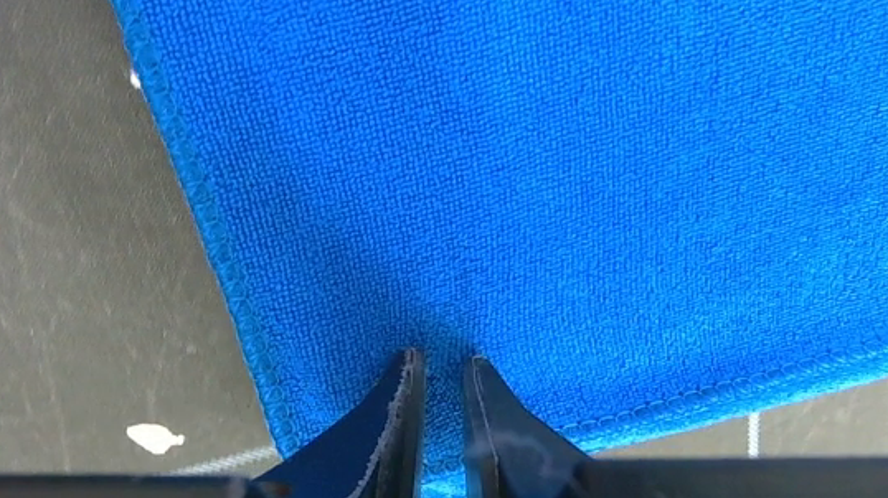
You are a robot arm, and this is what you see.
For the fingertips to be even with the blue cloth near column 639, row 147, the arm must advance 3 cm.
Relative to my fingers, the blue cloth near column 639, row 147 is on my right.
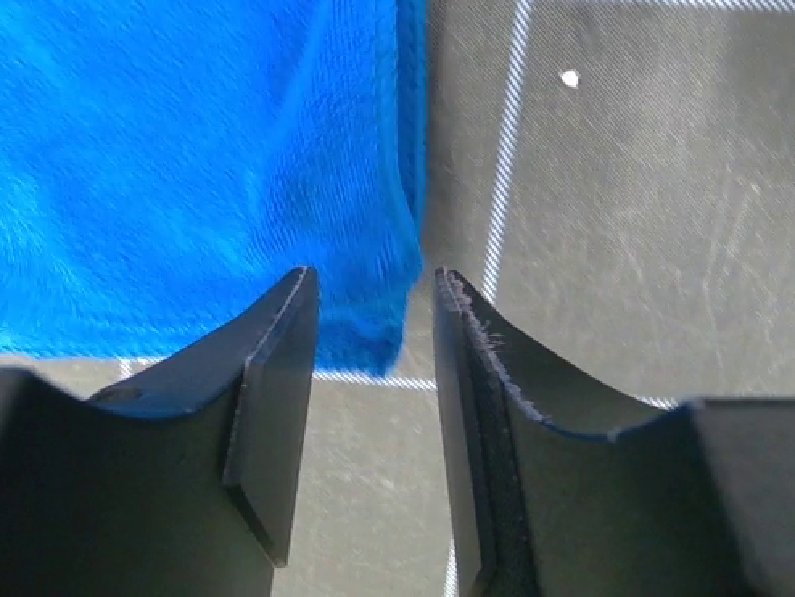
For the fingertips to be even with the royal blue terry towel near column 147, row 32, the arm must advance 5 cm.
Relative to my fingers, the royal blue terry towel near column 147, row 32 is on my left.
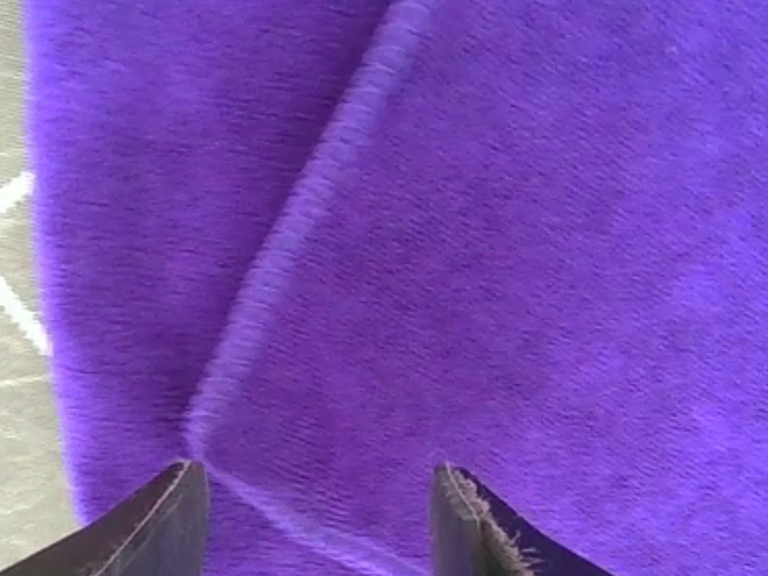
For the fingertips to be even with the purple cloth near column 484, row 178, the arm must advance 5 cm.
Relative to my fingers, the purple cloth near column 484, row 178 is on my right.
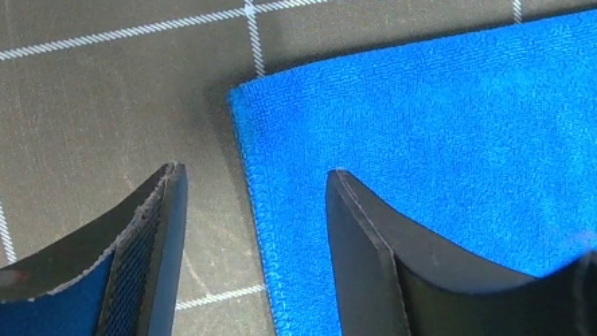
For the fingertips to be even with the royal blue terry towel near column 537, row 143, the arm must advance 4 cm.
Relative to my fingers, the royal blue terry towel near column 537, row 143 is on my right.
